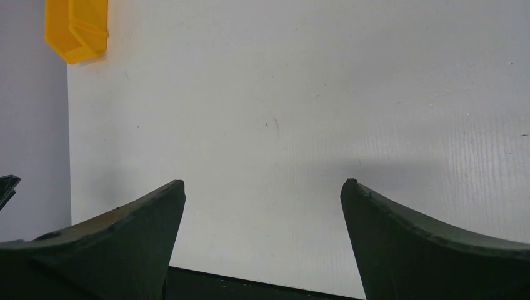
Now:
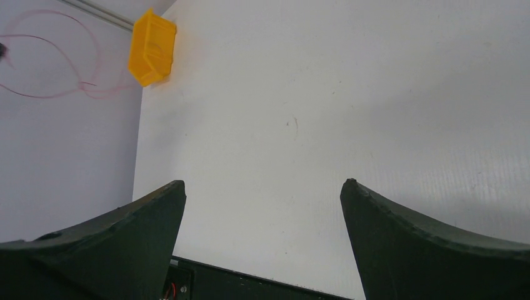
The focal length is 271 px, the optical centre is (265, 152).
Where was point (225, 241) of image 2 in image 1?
[201, 244]
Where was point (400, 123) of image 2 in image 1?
[388, 132]
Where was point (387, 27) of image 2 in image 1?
[375, 31]
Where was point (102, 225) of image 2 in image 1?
on the gripper
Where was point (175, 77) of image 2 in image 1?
[114, 55]
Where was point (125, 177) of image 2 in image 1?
[57, 172]
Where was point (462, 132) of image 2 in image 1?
[447, 146]
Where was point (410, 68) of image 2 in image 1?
[399, 78]
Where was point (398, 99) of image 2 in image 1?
[386, 108]
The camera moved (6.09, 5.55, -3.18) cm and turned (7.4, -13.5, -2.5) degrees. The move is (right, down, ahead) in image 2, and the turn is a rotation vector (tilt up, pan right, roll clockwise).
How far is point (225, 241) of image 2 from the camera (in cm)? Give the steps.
Same point in image 1: (201, 244)
Lens distortion: small
Corrected for the turn = (201, 244) rotated by (-7.4, 13.5, 2.5) degrees = (260, 280)
Shift in y = 280 − 241 = 39 px
Pixels from centre = 280 − 152 = 128 px
Depth = (focal length × move down − pixels from centre × move ahead) / shift = (271 × 5.55 − 128 × (-3.18)) / 39 = (1504.05 − (-407.04)) / 39 = 1911.09 / 39 = 49.0 cm
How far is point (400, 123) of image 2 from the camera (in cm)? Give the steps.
Same point in image 1: (388, 132)
Lens distortion: small
Corrected for the turn = (388, 132) rotated by (-7.4, 13.5, 2.5) degrees = (476, 175)
Shift in x = 476 − 400 = 76 px
Pixels from centre = 476 − 265 = 211 px
Depth = (focal length × move right − pixels from centre × move ahead) / shift = (271 × 6.09 − 211 × (-3.18)) / 76 = (1650.39 − (-670.98)) / 76 = 2321.37 / 76 = 30.5 cm
